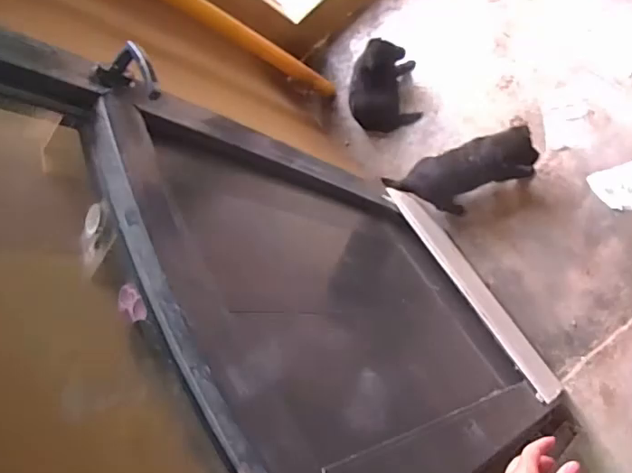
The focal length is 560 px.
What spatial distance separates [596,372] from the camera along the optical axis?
46.79 inches

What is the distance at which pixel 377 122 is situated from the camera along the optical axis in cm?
168.2

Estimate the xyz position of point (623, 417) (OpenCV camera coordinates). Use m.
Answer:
(0.719, 0.430, 1.127)

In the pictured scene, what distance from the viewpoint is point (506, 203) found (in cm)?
142.3

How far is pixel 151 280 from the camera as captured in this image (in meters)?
0.51

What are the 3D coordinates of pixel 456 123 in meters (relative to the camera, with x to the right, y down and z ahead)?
(0.386, -0.328, 1.557)

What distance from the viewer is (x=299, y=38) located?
183.5cm

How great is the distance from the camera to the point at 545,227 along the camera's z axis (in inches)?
53.27

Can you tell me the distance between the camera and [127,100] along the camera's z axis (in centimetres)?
67.9

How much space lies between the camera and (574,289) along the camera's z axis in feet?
4.21

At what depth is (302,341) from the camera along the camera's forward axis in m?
1.49

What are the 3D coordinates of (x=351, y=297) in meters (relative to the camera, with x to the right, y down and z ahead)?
(0.093, 0.158, 1.442)
